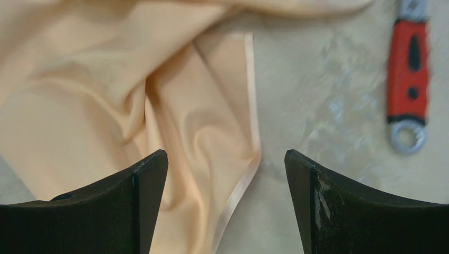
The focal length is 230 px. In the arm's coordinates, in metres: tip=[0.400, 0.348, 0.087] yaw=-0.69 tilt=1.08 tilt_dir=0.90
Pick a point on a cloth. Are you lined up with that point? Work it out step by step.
Cloth: at (124, 87)
Spot straight below the gripper: (230, 160)
Error right in the picture ≈ -0.091 m
Error up in the picture ≈ 0.061 m
Picture right, in the arm's axes = (cos(yaw), sin(yaw)) = (cos(-0.69), sin(-0.69)) = (0.771, -0.637)
Picture up, in the arm's axes = (-sin(yaw), cos(yaw)) = (0.637, 0.771)
Move = error right * picture right + error up * picture up = -0.091 * (0.771, -0.637) + 0.061 * (0.637, 0.771) = (-0.031, 0.105) m
Target = tip + move = (0.400, 0.348) + (-0.031, 0.105) = (0.369, 0.453) m
Distance to move = sqrt((-0.031)^2 + 0.105^2) = 0.109 m
Lined up (within 0.02 m)? 0.109 >= 0.02, so no
